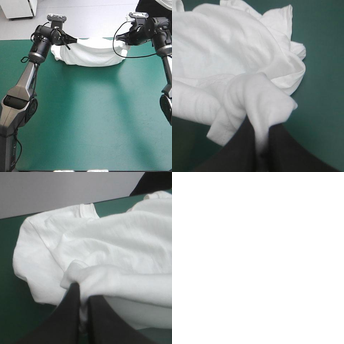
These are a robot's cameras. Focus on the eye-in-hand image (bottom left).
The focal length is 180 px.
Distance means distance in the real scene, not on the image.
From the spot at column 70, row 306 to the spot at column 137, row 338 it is 1.4 inches.
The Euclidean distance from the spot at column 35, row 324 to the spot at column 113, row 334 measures 9.5 inches.
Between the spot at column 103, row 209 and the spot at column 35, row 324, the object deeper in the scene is the spot at column 103, row 209.
